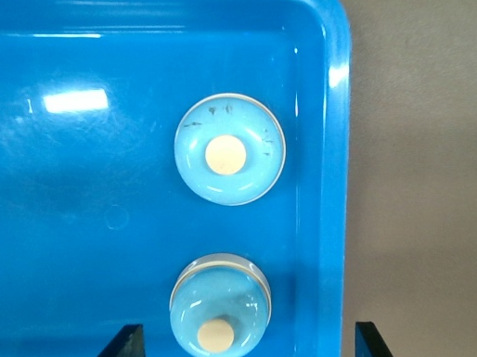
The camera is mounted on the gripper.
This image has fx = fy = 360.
To point right at the tray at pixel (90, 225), I need to shift 10.3 centimetres to the left and 3.6 centimetres up.
Judging by eye, the tray is 22.5 centimetres from the camera.
